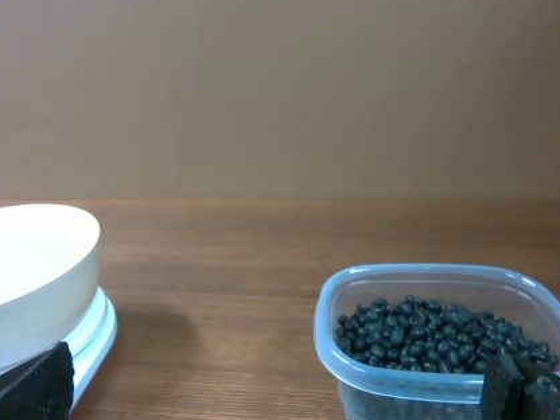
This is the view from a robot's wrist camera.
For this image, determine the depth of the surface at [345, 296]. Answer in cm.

32.6 cm

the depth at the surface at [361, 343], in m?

0.296 m

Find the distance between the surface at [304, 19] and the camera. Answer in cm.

52.8 cm

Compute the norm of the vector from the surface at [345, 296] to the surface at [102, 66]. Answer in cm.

45.9 cm

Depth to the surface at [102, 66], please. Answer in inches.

22.9 in

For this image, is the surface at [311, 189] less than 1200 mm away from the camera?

yes

